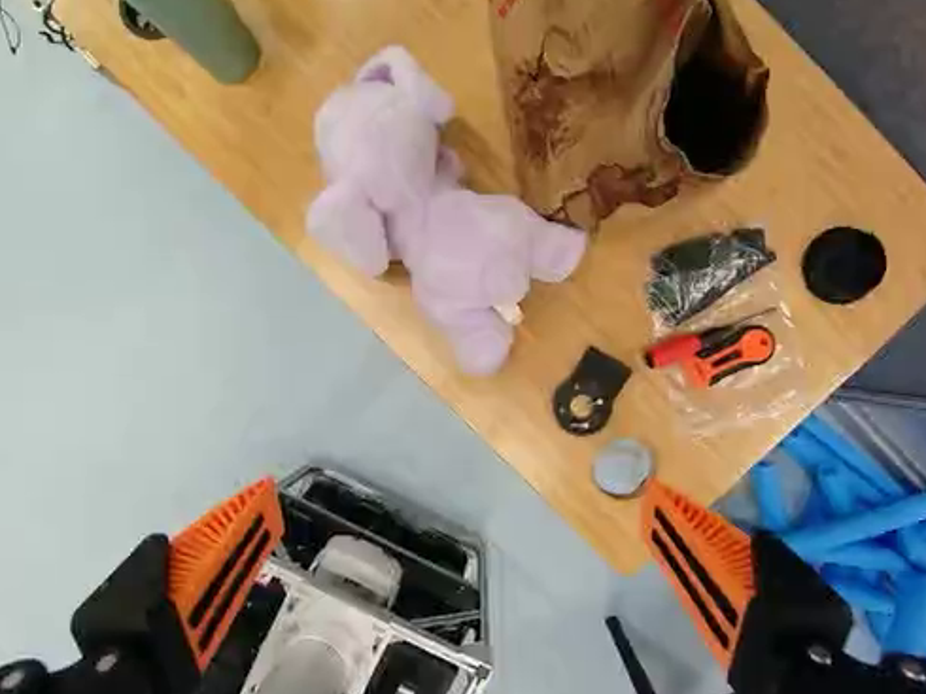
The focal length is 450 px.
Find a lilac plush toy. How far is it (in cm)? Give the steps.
Pixel: (395, 201)
Opposite edges: (323, 105), (517, 307)
Size in the image = sqrt((517 - 323)^2 + (307 - 105)^2) = 280 px
Physical size ≈ 25.7 cm
Distance = focal length * physical size / size in the image = 450 * 25.7 / 280 = 41.3 cm
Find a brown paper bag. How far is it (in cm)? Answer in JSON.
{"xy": [630, 72], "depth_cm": 35.3}
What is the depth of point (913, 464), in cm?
113.8
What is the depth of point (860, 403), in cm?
114.7
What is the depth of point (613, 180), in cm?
41.8
